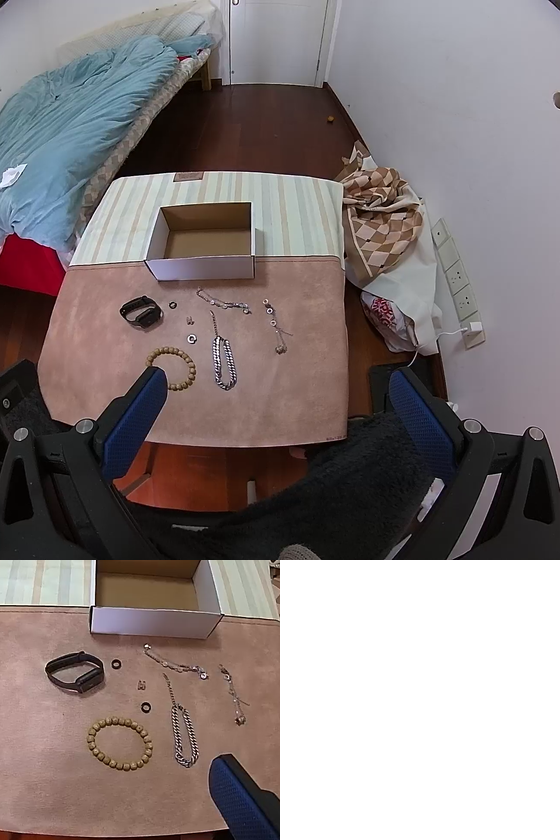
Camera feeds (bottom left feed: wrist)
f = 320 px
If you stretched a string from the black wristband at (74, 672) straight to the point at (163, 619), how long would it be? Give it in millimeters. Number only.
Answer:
139
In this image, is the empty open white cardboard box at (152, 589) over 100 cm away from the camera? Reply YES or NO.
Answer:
NO
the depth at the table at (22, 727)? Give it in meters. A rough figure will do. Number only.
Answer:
0.38
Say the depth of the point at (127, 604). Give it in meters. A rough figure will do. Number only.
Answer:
0.47
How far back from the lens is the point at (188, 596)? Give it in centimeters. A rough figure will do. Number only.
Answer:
49
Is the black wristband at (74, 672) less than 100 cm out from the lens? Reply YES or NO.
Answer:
YES
